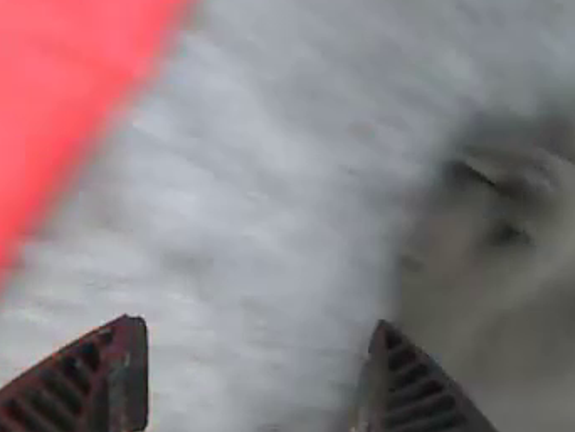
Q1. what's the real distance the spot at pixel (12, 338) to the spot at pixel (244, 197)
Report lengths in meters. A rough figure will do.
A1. About 0.07 m.

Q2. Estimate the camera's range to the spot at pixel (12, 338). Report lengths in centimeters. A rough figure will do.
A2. About 19 cm.

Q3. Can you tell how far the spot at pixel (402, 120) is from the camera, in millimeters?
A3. About 187 mm.

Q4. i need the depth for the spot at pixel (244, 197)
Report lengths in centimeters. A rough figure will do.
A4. About 19 cm.

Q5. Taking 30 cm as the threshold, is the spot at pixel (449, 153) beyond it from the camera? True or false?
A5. False.

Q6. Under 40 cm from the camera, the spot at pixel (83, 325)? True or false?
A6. True.

